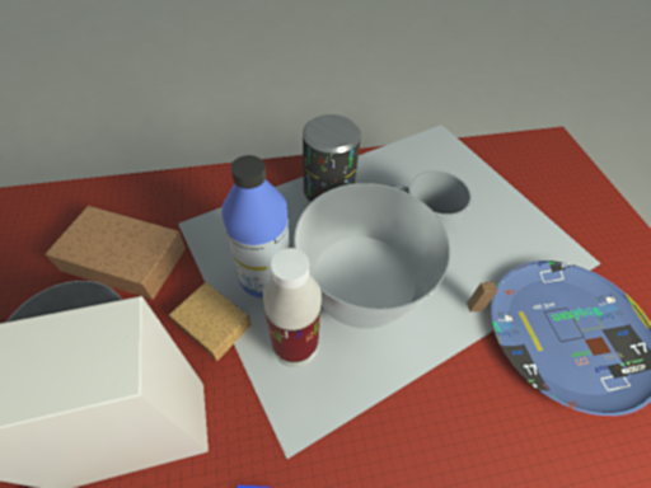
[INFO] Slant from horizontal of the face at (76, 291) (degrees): 76
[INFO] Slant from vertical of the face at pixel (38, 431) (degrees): 0
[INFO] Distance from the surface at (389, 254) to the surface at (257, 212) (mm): 210
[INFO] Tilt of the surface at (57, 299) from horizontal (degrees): 74
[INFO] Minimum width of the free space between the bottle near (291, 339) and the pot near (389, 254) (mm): 7
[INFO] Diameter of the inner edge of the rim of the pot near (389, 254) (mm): 164
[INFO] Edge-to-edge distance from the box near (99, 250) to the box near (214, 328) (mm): 45
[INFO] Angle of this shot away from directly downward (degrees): 36
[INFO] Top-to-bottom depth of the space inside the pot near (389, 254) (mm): 80
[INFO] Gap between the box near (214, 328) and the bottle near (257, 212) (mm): 27
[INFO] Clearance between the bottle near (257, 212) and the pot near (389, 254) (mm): 7
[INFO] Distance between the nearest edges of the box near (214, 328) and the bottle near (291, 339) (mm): 30
